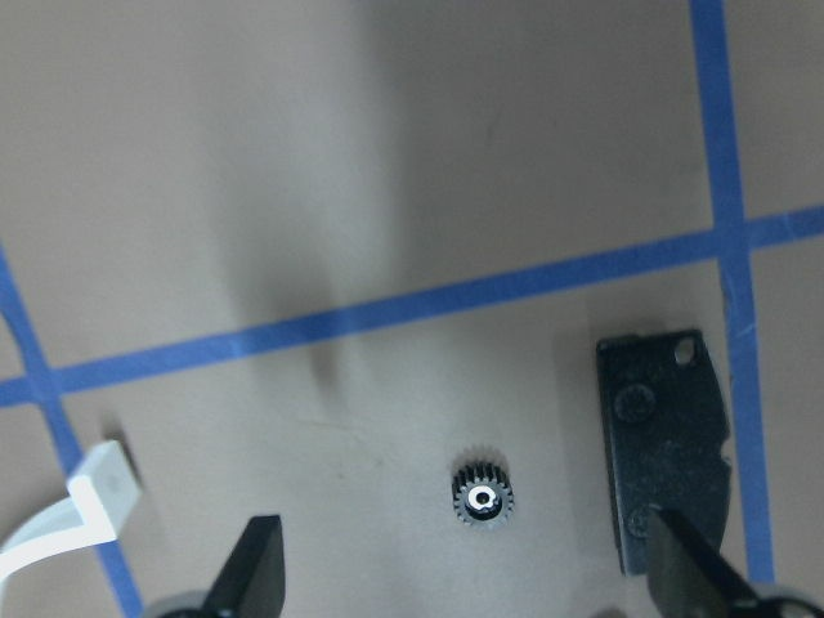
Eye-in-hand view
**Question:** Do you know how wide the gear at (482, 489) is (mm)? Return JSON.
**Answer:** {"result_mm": 21}

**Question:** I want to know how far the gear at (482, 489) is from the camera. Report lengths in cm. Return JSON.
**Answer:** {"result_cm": 22}

